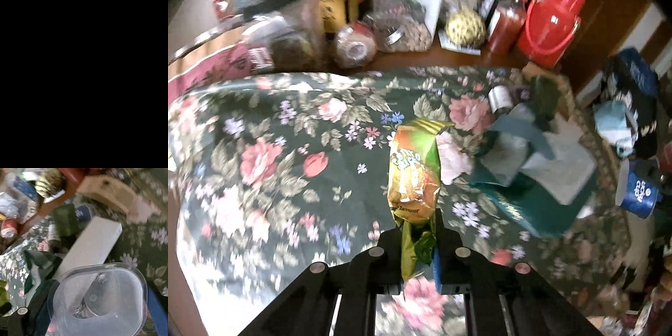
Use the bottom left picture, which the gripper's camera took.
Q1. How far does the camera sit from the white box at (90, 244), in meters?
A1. 0.207 meters.

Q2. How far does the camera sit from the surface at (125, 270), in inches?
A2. 3.9 inches.

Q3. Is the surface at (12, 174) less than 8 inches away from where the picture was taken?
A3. No.

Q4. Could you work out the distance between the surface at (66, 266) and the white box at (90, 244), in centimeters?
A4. 4.6 centimeters.

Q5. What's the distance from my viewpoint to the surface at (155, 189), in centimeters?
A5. 20.9 centimeters.

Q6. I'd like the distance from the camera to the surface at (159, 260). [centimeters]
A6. 17.6 centimeters.

